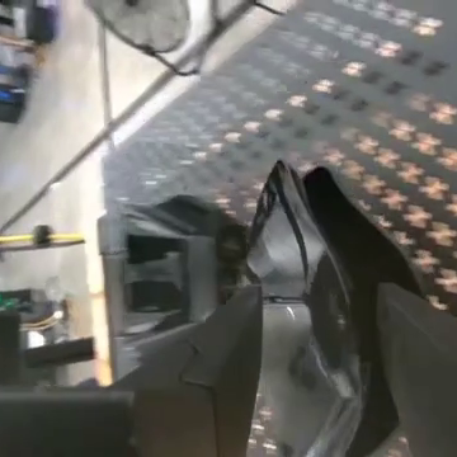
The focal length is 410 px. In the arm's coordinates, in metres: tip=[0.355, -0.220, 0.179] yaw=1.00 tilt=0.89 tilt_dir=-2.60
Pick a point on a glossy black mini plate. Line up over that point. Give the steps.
Glossy black mini plate: pixel (319, 272)
Where the gripper would land: (361, 294)
Error right in the picture ≈ -0.015 m
Error up in the picture ≈ 0.006 m
Picture right, in the arm's axes = (cos(yaw), sin(yaw)) = (cos(1.00), sin(1.00)) = (0.540, 0.841)
Picture up, in the arm's axes = (-sin(yaw), cos(yaw)) = (-0.841, 0.540)
Move = error right × picture right + error up × picture up = -0.015 × (0.540, 0.841) + 0.006 × (-0.841, 0.540) = (-0.013, -0.009) m
Goal = tip + move = (0.355, -0.220) + (-0.013, -0.009) = (0.342, -0.229) m
Distance to move = √((-0.013)² + (-0.009)²) = 0.016 m
Lined up before the move (within 0.02 m)? 0.016 < 0.02, so yes
